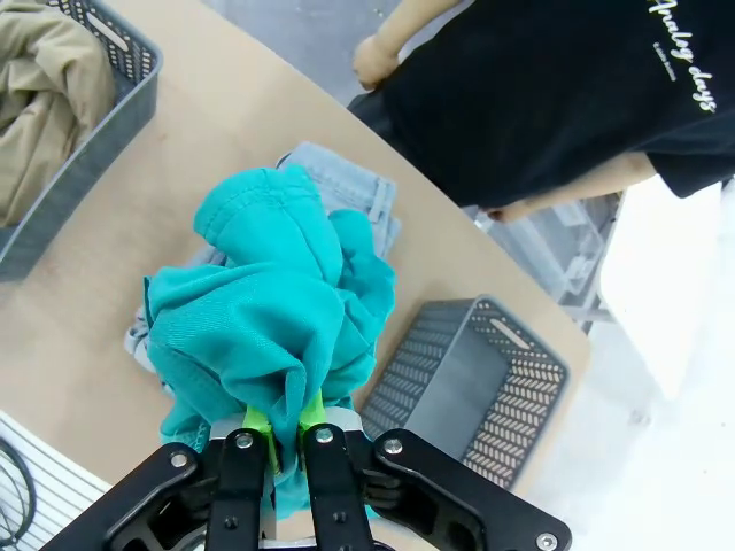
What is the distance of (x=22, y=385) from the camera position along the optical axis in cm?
37.4

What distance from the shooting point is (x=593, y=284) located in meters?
2.087

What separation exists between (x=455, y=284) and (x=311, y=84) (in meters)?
0.357

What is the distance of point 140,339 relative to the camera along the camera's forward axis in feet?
1.361

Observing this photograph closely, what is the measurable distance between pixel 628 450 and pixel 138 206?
1.837 meters

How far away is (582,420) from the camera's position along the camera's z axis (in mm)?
1686

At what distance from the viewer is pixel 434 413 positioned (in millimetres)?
601

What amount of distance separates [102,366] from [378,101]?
0.588 metres

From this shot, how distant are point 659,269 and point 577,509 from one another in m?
1.109

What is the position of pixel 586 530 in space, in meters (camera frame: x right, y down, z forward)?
(0.877, 0.993, 1.309)

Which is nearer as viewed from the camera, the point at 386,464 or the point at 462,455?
the point at 386,464

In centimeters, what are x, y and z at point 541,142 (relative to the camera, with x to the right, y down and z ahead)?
(22.0, -18.1, 47.9)

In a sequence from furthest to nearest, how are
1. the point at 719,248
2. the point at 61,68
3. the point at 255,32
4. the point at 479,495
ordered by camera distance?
the point at 719,248 → the point at 255,32 → the point at 61,68 → the point at 479,495

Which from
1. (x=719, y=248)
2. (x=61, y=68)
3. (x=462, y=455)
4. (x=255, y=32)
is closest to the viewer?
(x=61, y=68)

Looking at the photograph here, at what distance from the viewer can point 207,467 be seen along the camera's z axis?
0.309 ft

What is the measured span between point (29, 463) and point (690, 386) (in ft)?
6.818

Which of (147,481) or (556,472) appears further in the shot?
(556,472)

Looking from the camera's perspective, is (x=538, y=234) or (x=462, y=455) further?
(x=538, y=234)

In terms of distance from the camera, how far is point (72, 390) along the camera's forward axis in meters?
0.404

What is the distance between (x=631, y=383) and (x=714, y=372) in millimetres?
416

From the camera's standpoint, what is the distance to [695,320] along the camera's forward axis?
1039 millimetres

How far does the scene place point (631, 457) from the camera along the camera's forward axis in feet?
4.499

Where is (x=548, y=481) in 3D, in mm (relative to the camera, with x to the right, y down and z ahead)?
(813, 892, 1623)
